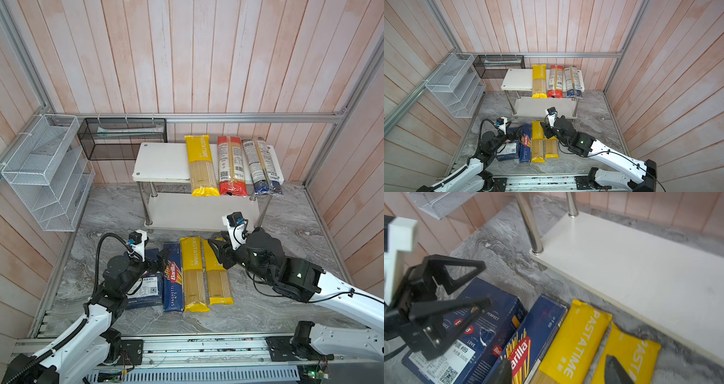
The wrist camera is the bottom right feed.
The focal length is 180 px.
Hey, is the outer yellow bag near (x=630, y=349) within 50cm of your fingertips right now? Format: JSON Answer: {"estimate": true}
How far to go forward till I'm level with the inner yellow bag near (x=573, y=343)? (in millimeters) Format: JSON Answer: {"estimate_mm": 184}
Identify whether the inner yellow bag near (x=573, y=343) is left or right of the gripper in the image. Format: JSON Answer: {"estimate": "right"}
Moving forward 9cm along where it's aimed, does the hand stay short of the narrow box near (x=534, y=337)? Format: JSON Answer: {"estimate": true}
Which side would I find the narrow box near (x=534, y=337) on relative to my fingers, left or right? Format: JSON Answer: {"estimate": "left"}
